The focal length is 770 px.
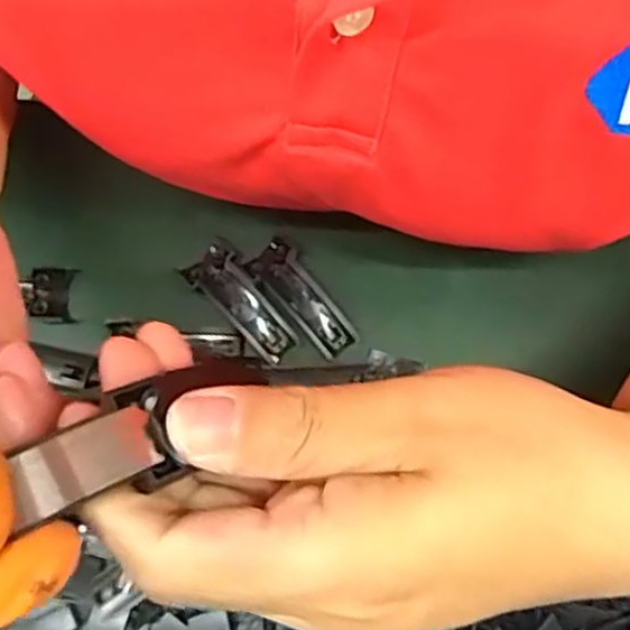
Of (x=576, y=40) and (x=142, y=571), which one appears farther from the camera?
(x=576, y=40)

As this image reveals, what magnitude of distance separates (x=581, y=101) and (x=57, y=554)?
0.556ft

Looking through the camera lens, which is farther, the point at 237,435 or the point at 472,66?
the point at 472,66

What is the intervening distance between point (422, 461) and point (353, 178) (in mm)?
110

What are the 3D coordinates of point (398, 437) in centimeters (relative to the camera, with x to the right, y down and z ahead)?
(1.9, 2.7, 17.1)

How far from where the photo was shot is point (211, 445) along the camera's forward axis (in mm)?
171

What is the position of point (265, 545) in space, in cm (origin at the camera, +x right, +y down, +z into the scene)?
(-1.0, 4.7, 16.1)

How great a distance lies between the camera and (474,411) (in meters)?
0.173

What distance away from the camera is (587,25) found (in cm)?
18.8

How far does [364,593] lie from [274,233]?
218 millimetres

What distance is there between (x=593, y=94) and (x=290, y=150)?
9.2 cm

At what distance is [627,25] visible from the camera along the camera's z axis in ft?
0.612

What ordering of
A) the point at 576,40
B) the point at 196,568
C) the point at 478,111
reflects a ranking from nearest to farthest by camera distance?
the point at 196,568 < the point at 576,40 < the point at 478,111

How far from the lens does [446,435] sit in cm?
17.0

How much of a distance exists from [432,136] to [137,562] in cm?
14.1

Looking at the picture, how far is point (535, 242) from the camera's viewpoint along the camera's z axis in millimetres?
269

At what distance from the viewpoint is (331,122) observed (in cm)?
23.0

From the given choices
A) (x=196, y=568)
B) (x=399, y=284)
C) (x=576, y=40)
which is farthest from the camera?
(x=399, y=284)

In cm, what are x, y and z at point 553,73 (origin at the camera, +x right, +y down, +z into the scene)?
(6.4, -6.5, 20.1)

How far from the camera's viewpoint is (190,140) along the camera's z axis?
249 millimetres

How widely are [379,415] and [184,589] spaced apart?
5.4 centimetres

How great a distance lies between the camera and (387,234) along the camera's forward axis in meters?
0.356
